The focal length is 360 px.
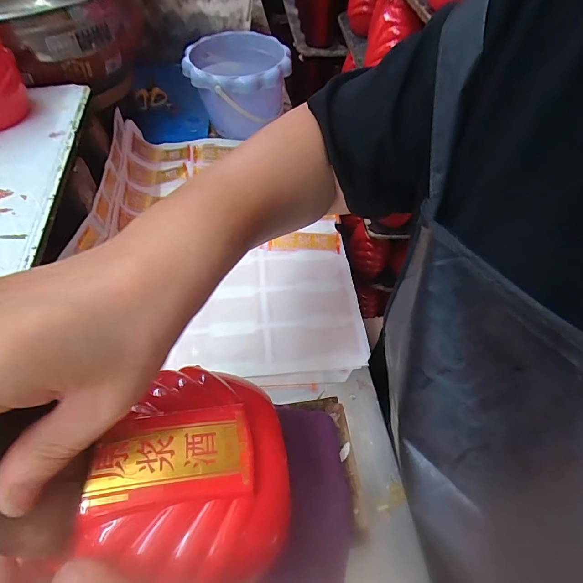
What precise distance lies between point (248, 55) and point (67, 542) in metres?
0.71

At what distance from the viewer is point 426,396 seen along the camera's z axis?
0.23 metres

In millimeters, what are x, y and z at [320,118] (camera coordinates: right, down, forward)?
(23, -134, 280)

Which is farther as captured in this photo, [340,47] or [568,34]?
[340,47]

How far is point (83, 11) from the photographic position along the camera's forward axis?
41.8 centimetres

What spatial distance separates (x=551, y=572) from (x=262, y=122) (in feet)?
2.00

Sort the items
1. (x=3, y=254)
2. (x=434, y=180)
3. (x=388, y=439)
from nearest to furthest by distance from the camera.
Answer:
(x=434, y=180) < (x=3, y=254) < (x=388, y=439)

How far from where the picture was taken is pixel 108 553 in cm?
16.8

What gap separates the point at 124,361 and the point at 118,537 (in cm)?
9.1

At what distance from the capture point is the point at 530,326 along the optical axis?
0.18m

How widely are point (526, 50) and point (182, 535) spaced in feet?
0.95

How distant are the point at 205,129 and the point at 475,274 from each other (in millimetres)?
597

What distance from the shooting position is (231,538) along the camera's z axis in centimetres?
18.2

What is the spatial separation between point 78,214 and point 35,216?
6.4 cm

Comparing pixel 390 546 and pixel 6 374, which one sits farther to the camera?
pixel 390 546

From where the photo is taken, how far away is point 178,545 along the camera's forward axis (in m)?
0.17

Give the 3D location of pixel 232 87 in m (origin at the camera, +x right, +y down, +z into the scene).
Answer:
(-0.084, -0.292, 0.514)

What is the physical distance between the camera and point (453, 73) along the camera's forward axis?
200 millimetres

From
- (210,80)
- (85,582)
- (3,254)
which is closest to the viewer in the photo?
(85,582)

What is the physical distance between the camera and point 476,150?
19.7 centimetres

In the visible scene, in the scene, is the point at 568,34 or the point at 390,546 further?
the point at 390,546

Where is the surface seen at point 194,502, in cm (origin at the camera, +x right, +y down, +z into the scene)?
(-4.9, 10.6, 18.1)

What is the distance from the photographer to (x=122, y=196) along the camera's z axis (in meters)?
0.48
